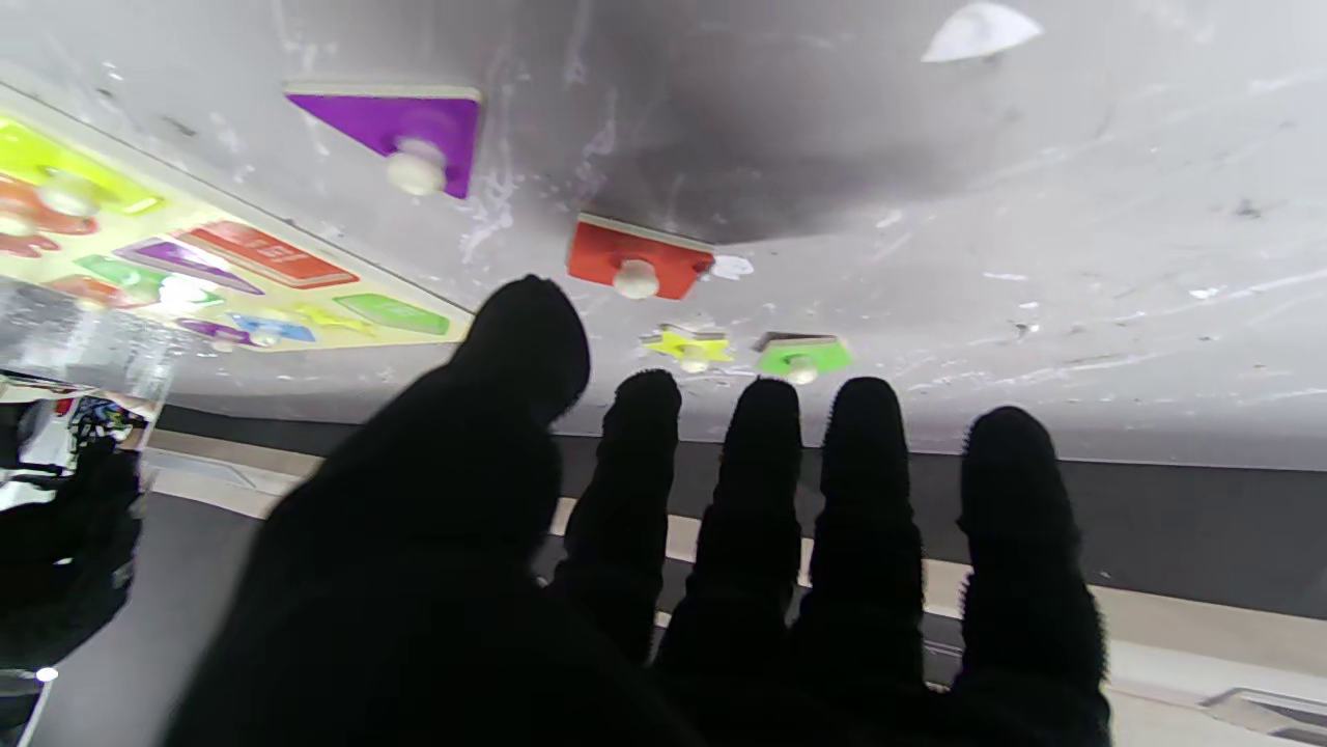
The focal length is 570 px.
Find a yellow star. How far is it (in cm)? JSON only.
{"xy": [698, 349], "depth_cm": 26.1}
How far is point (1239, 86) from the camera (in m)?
0.096
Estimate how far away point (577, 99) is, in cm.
11.9
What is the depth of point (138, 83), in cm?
13.1
